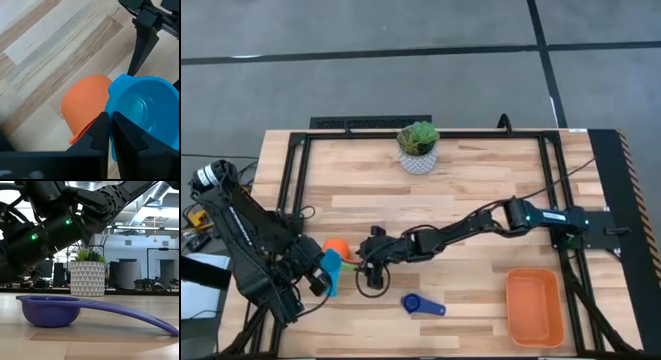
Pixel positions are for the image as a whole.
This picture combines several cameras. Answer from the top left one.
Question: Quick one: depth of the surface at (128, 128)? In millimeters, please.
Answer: Approximately 78 mm.

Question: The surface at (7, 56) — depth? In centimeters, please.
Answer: Approximately 31.8 cm.

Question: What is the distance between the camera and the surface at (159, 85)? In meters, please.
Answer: The camera is 0.119 m from the surface at (159, 85).

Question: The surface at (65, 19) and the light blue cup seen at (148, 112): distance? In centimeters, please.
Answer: Somewhere around 25.8 cm.

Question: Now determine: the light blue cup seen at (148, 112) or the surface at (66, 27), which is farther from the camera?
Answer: The surface at (66, 27), I'd say.

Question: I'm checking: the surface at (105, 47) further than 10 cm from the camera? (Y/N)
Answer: Y.

